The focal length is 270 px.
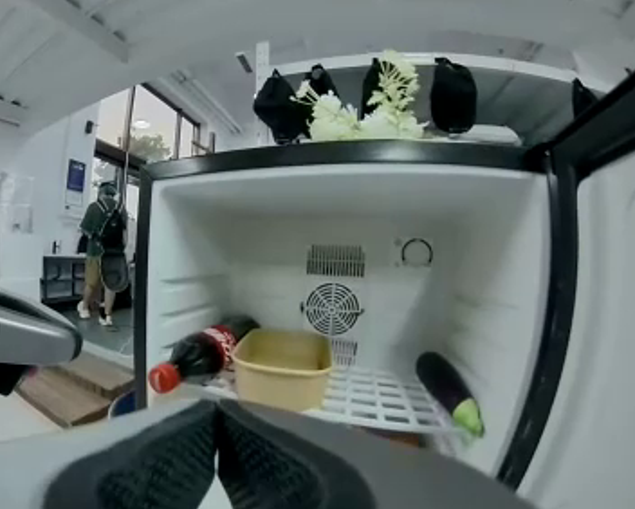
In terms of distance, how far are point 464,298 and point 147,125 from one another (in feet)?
19.799

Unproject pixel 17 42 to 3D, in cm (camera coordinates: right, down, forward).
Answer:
(-223.0, -188.9, 99.1)

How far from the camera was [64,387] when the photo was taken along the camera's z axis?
50.20 inches

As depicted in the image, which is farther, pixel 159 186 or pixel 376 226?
pixel 376 226

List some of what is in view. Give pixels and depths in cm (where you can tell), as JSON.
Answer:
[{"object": "dark eggplant", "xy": [450, 392], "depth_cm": 30.4}, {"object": "container", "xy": [284, 369]}]

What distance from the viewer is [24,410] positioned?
36.97 inches

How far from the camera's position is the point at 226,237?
16.66 inches

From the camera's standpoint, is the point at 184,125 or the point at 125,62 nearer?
the point at 125,62

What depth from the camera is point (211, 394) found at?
26.3 cm

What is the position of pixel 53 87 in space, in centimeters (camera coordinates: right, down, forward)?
(-253.3, -185.4, 167.1)

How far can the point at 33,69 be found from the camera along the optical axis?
133.9 centimetres

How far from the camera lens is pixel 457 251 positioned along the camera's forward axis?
1.258 ft

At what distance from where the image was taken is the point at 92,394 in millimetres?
1347

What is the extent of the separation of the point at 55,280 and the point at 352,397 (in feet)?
12.502

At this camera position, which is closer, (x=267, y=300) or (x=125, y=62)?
(x=267, y=300)

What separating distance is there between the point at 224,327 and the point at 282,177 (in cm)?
22.0

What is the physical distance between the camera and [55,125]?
7.576ft

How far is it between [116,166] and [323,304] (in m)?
5.033
